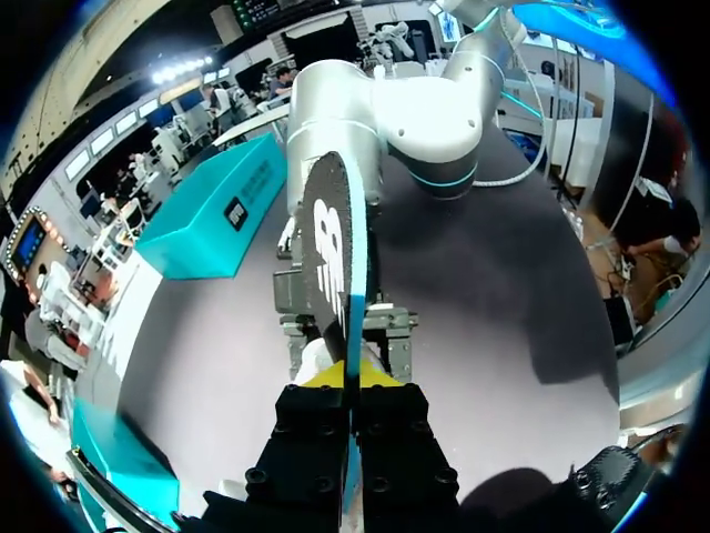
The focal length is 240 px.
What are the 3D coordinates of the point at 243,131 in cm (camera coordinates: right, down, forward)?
(-95.5, -122.5, 162.0)

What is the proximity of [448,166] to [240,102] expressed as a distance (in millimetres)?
7482

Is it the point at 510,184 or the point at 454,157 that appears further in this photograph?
the point at 510,184

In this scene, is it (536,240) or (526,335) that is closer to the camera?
(526,335)

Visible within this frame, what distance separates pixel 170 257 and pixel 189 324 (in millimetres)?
152

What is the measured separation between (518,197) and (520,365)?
319 mm

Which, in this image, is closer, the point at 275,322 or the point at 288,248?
the point at 288,248

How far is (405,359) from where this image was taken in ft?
0.641

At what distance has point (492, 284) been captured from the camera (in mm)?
277

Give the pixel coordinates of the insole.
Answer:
(330, 250)

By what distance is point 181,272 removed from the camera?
1.443ft

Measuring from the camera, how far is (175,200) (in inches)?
20.27

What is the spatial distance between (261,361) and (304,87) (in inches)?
13.75

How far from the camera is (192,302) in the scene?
1.340 feet

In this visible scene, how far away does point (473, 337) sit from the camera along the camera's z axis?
0.809 ft

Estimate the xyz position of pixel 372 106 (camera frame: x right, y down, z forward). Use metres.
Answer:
(0.019, -0.164, 0.190)

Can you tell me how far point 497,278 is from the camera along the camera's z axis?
28.0 centimetres

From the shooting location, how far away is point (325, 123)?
18.1 cm
